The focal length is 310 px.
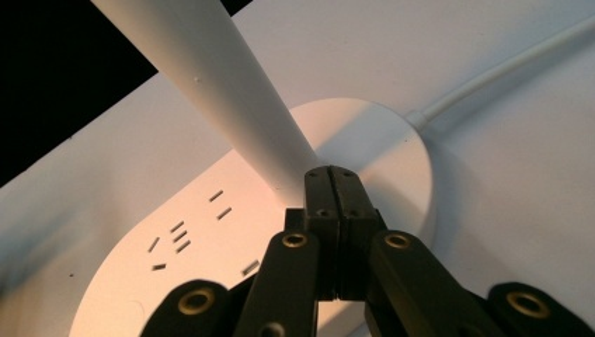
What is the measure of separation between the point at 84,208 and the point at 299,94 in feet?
0.654

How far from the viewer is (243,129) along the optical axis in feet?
0.293

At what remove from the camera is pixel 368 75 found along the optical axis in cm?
19.9

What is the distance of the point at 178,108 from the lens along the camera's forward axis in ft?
0.901

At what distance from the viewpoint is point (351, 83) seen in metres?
0.201

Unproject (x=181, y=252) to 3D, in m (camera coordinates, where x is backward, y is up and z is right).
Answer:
(-0.139, -0.038, -0.053)

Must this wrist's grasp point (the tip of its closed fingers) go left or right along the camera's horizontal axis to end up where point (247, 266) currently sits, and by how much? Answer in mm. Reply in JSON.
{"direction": "left", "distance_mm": 28}

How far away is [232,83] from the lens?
77 mm

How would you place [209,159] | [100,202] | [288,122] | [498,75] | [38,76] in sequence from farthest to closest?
[38,76]
[100,202]
[209,159]
[498,75]
[288,122]

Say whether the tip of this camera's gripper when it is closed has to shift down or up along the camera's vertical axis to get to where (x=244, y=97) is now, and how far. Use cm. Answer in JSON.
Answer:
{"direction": "up", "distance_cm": 2.5}

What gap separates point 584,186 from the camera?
0.115m

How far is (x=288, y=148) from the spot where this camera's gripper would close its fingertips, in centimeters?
2.1

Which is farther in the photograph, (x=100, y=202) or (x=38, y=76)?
(x=38, y=76)

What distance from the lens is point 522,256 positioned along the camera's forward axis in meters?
0.111

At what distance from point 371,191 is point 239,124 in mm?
58

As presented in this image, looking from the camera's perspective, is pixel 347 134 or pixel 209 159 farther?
pixel 209 159

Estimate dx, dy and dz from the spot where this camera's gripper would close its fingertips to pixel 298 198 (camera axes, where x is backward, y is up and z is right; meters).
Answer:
(0.003, -0.004, -0.008)

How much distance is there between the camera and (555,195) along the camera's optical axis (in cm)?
11.7

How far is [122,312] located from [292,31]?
241 mm

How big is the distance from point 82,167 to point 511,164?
337 mm

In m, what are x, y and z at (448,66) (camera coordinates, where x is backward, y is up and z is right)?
(-0.175, 0.059, 0.087)

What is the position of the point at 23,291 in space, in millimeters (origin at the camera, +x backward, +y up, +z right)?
(-223, -90, -201)

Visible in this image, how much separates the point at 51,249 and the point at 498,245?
29.9cm

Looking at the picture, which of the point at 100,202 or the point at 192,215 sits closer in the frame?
the point at 192,215

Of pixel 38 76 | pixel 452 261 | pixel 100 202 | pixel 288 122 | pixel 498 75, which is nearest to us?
pixel 288 122

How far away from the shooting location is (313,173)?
98mm

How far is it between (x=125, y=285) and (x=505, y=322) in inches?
5.88
